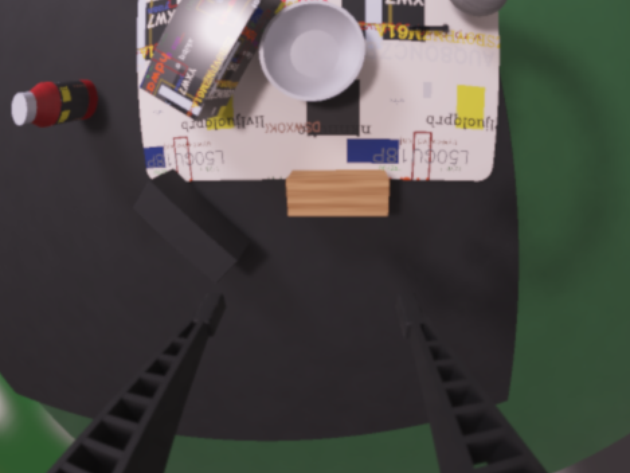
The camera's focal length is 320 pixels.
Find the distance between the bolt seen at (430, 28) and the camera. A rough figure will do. 22 cm
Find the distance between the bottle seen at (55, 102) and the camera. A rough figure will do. 22 cm
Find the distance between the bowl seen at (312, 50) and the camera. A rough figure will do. 24 cm
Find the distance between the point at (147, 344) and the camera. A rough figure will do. 43 cm
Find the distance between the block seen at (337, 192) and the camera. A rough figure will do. 27 cm
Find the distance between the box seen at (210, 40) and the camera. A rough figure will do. 20 cm
